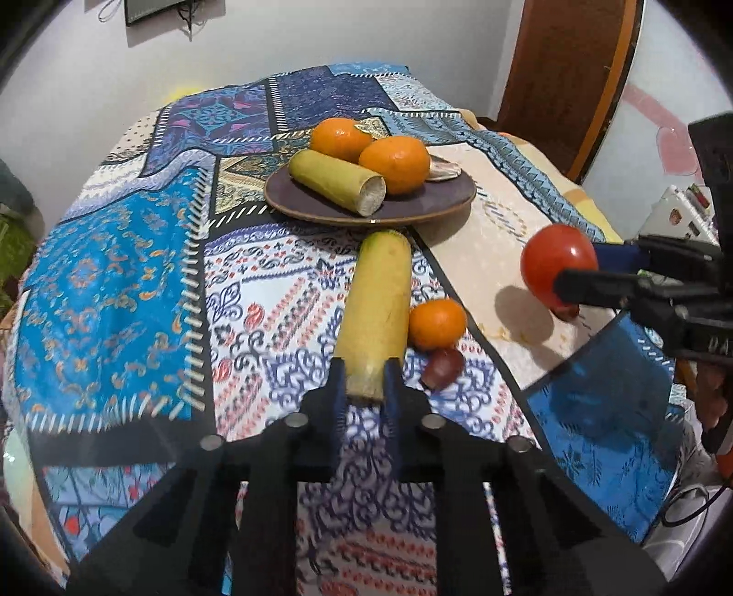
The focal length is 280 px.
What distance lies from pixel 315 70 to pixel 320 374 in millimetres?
604

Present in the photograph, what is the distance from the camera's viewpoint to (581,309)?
19.5 cm

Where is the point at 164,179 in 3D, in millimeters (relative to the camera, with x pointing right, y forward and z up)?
(-242, 251, 139)

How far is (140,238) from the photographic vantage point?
0.630ft

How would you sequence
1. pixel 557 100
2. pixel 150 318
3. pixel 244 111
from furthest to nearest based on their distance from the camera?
pixel 557 100 → pixel 244 111 → pixel 150 318

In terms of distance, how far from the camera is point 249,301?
176 millimetres

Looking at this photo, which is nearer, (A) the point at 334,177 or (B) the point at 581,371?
(B) the point at 581,371

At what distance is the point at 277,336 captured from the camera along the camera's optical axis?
0.165 meters

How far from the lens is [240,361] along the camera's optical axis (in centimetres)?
15.4

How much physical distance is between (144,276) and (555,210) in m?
0.430

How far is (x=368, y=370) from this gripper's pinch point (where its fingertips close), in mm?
1

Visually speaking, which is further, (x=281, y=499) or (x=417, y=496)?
(x=417, y=496)

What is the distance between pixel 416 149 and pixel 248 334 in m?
0.198

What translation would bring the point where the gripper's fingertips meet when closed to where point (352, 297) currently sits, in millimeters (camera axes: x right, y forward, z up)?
(-8, 30, 34)

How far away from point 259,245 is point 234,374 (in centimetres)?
10.0

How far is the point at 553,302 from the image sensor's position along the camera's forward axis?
132 mm

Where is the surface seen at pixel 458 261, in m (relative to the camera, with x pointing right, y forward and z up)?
(0.071, 0.210, 0.026)

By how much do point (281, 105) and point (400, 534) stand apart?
555 mm

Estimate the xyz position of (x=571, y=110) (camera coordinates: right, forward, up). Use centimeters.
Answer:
(137.3, 120.0, 124.2)

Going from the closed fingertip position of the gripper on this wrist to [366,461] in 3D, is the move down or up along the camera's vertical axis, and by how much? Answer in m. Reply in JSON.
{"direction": "down", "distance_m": 0.050}

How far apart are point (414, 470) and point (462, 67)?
7.009 feet

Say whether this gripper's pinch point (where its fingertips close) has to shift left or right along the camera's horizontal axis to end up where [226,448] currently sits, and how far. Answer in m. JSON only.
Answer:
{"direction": "left", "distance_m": 0.040}

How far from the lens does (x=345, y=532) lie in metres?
0.099

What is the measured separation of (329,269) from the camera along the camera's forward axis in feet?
0.658

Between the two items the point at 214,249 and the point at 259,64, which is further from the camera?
the point at 259,64

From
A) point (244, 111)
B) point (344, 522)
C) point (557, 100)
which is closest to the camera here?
point (344, 522)

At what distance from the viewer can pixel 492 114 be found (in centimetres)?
180.3
